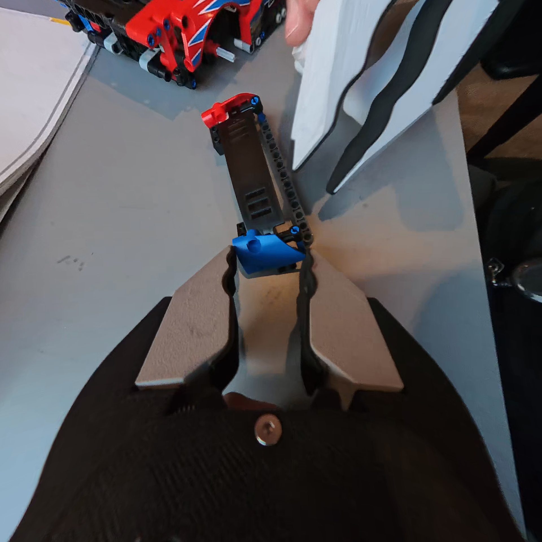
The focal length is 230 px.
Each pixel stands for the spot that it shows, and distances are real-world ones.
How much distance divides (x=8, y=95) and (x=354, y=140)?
26.3cm

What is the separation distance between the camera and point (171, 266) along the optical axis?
5.97 inches

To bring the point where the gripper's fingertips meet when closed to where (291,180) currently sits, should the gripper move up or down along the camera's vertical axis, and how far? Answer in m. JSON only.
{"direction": "up", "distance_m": 0.046}

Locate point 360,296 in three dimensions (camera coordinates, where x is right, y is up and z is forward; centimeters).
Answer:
(3.7, -1.0, 9.3)

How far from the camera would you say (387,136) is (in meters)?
0.12

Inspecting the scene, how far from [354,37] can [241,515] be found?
0.494ft

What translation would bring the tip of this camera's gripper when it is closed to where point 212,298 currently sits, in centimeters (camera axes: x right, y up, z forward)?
(-2.3, -2.6, -6.0)

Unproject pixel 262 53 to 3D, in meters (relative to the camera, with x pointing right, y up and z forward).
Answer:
(-0.007, 0.188, 0.197)

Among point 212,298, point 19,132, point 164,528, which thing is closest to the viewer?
point 164,528

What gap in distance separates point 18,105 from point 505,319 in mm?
389

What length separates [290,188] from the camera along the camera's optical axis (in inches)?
6.04

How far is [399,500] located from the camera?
0.04 meters

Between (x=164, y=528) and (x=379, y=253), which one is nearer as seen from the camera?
(x=164, y=528)

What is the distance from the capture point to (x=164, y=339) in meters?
0.07

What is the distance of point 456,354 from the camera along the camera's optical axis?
14.3 centimetres

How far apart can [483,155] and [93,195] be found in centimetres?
64.6

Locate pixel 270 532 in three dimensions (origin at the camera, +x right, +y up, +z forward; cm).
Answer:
(0.0, -4.3, 3.8)

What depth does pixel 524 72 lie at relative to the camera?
236 mm

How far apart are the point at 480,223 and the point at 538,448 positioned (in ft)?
0.58

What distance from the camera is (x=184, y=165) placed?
6.67 inches

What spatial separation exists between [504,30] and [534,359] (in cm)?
17.7

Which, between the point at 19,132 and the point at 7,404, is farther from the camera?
the point at 19,132

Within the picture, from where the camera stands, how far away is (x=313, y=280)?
0.10 metres

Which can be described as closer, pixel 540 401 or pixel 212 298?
pixel 212 298

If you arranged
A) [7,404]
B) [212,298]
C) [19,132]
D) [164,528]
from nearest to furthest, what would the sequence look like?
1. [164,528]
2. [212,298]
3. [7,404]
4. [19,132]

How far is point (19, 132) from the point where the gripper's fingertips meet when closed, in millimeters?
206

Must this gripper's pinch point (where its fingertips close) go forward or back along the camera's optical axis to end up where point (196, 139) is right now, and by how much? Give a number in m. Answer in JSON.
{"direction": "forward", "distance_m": 0.023}
